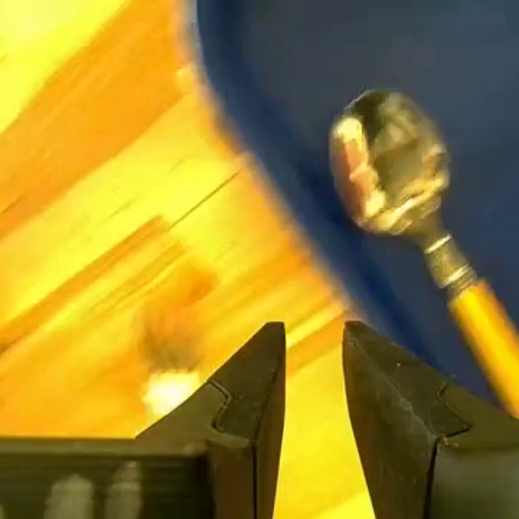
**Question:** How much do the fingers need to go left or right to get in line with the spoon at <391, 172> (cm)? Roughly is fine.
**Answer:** right by 4

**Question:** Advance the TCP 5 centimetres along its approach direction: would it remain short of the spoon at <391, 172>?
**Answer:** Yes.

